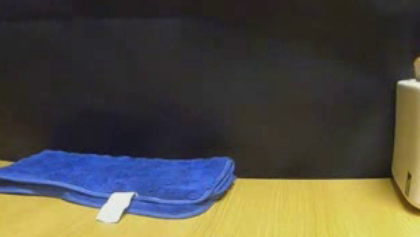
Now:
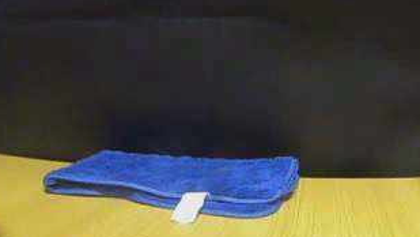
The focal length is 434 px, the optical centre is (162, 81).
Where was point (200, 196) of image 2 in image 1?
[127, 196]
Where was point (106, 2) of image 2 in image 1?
[43, 2]
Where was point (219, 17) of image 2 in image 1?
[152, 17]
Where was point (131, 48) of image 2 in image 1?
[66, 49]
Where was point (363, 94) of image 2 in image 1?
[299, 94]
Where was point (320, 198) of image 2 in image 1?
[251, 199]
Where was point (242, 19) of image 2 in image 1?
[174, 19]
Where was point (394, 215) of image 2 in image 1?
[325, 218]
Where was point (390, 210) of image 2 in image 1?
[322, 212]
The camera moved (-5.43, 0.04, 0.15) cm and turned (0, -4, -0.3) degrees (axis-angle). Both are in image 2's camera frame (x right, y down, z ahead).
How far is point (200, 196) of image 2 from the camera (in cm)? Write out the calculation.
Same point in image 1: (127, 196)
Lens distortion: too large to triangulate
Estimated depth ≈ 52.4 cm
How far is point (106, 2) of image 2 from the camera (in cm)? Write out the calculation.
Same point in image 1: (43, 2)
Lens distortion: too large to triangulate
Estimated depth ≈ 67.6 cm
